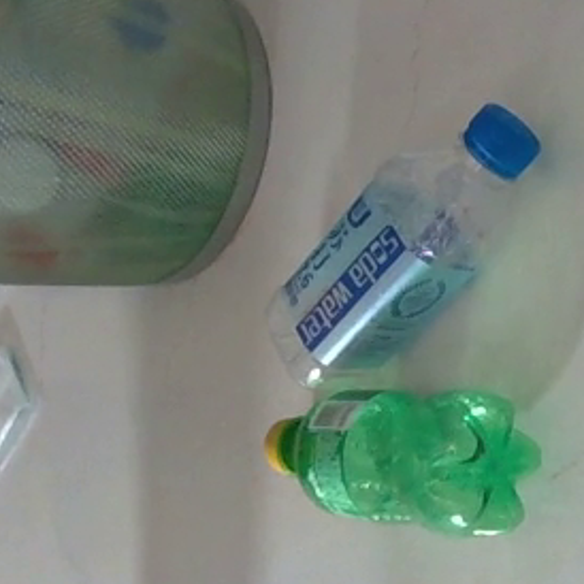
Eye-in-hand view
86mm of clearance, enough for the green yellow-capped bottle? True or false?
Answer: true
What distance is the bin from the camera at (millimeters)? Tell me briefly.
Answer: Depth: 430mm.
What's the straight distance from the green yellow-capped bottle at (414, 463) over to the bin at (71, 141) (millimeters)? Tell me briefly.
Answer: The distance is about 238mm.
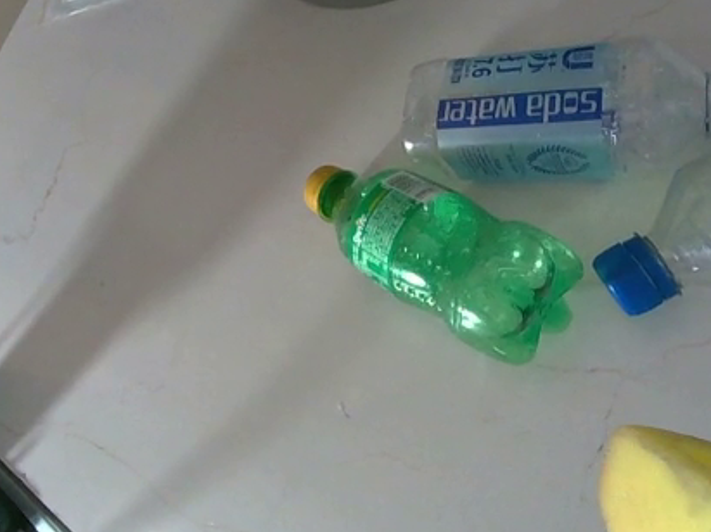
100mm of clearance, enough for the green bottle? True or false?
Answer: true
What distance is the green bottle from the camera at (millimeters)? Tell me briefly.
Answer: Depth: 303mm.
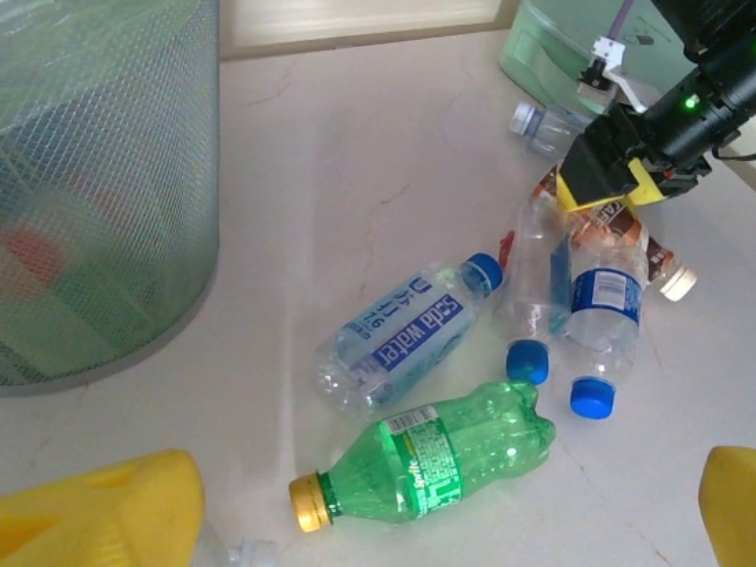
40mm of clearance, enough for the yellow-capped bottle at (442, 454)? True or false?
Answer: false
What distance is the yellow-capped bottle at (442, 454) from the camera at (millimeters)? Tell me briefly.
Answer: Depth: 307mm.
